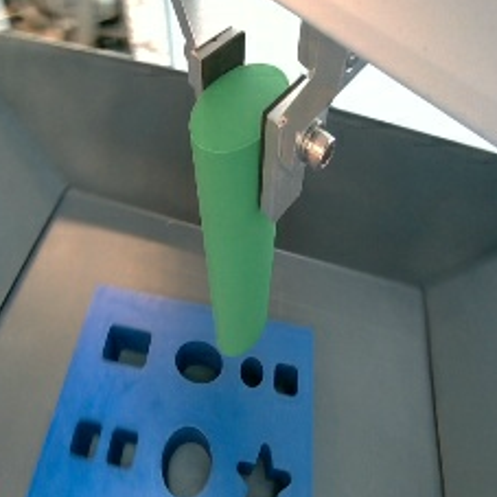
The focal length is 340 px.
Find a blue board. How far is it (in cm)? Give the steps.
Location: (147, 377)
Endpoints: (60, 400), (311, 400)
Span in the image = 311 - 60 = 251 px
Physical span: about 22.9 cm
Depth = focal length * physical span / span in the image = 340 * 22.9 / 251 = 31.0 cm
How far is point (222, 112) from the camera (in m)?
0.126
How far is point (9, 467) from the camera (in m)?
0.322
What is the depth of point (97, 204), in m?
0.467
